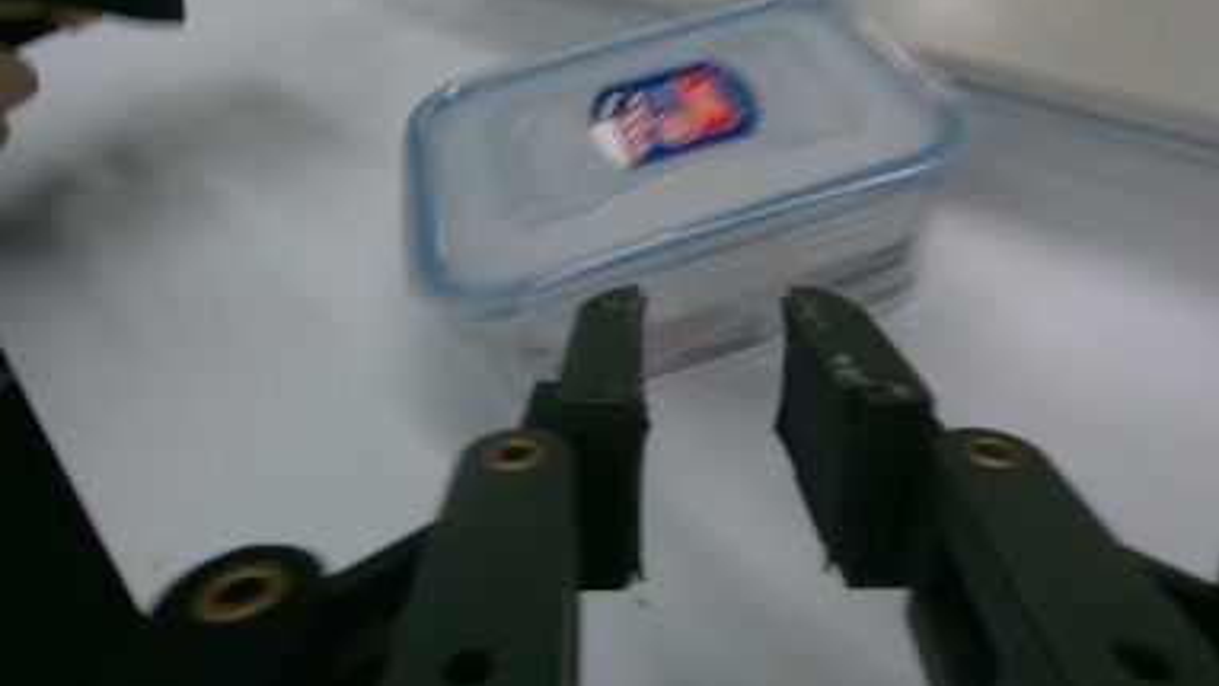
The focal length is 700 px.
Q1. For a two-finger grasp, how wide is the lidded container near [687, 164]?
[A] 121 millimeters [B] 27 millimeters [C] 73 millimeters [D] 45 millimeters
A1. [A] 121 millimeters

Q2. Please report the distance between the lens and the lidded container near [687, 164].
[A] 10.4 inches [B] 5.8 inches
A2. [B] 5.8 inches

